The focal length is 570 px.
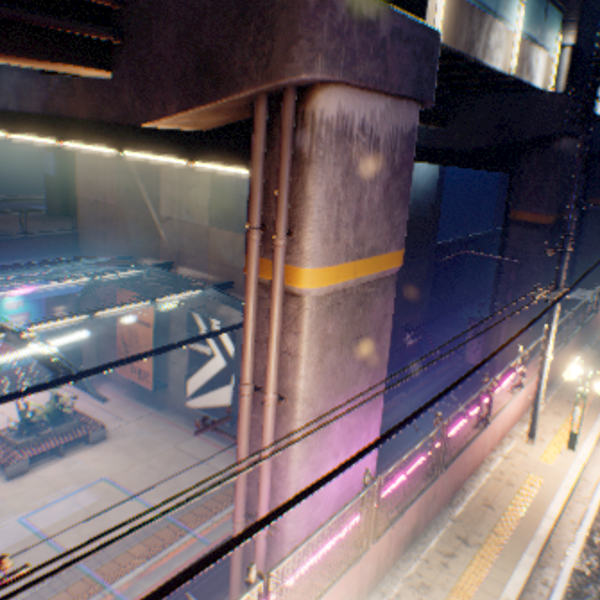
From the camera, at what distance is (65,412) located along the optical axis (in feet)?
81.9

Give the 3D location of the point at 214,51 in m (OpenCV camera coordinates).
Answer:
(-1.25, -3.75, 8.61)

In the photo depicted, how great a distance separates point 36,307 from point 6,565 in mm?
24126

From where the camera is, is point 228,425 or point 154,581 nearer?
point 154,581

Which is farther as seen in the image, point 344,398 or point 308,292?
point 344,398

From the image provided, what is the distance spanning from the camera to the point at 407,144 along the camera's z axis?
1032 centimetres

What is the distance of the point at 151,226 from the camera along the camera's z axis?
2656cm

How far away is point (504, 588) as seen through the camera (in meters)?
9.64

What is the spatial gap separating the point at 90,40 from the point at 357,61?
4.55 metres

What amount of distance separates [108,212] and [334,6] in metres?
22.7

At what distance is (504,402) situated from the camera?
46.5 ft

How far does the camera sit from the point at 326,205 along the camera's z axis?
8.86 m

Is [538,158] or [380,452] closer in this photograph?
[538,158]

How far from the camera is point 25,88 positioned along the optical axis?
467 inches

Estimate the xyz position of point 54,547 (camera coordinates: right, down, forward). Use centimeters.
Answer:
(-742, 755, 1919)

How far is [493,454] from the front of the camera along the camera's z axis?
44.8 ft

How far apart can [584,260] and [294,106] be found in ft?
93.6

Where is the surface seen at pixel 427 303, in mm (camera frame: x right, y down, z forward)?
(9542, 173, 41596)

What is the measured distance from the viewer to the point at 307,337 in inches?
374

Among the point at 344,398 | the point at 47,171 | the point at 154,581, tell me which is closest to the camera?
the point at 344,398

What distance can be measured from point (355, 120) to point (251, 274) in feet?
9.73

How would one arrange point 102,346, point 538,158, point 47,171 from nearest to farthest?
point 538,158, point 102,346, point 47,171

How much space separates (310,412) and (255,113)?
500cm
